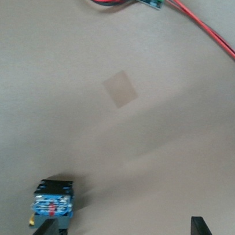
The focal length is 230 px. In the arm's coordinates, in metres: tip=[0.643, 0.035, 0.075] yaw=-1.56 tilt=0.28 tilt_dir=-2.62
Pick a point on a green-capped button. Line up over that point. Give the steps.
Green-capped button: pixel (52, 207)
Where the gripper would land: (119, 170)
Gap right in the image ≈ -0.067 m
Gap up in the image ≈ -0.019 m
Image right, in the arm's axes = (cos(yaw), sin(yaw)) = (cos(-1.56), sin(-1.56)) = (0.011, -1.000)
Image up, in the arm's axes = (-sin(yaw), cos(yaw)) = (1.000, 0.011)
Move = gap right × image right + gap up × image up = -0.067 × (0.011, -1.000) + (-0.019) × (1.000, 0.011) = (-0.020, 0.067) m
Target = tip + move = (0.643, 0.035) + (-0.020, 0.067) = (0.623, 0.102) m
Length of the move = √((-0.020)² + 0.067²) = 0.070 m
Lined up before moving (within 0.02 m)? 0.070 ≥ 0.02, so no
